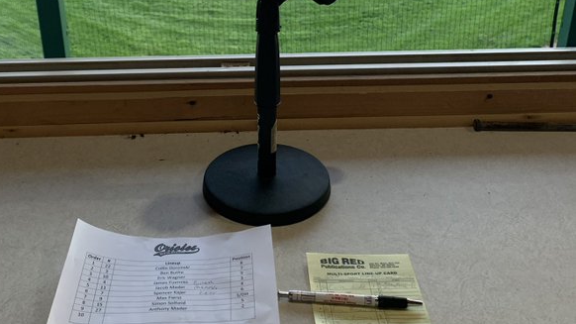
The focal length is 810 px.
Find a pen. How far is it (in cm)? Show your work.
Location: (348, 299)
Edge pixels: (277, 292), (422, 303)
Size in pixels = sqrt((422 - 277)^2 + (303 - 292)^2) = 145 px
True size: about 12.7 cm
Distance from the camera = focal length * true size / size in pixels = 810 * 12.7 / 145 = 70.9 cm
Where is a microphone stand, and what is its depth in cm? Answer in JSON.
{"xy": [266, 162], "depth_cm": 85.4}
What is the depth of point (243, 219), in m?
0.810
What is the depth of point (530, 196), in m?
0.848
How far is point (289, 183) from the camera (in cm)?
84.9
